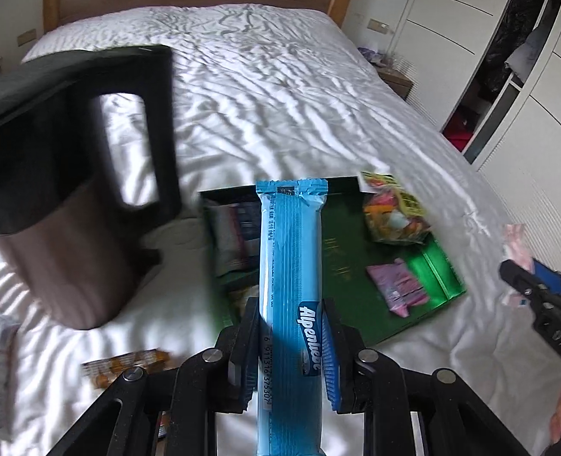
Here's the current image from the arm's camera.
In this image, the depth of the point at <337, 272> is roughly 30 centimetres.
The point at <408, 98> appears at a camera distance of 150 centimetres.
As for the point at <301, 451> and the point at <163, 238>, the farther away is the point at <163, 238>.
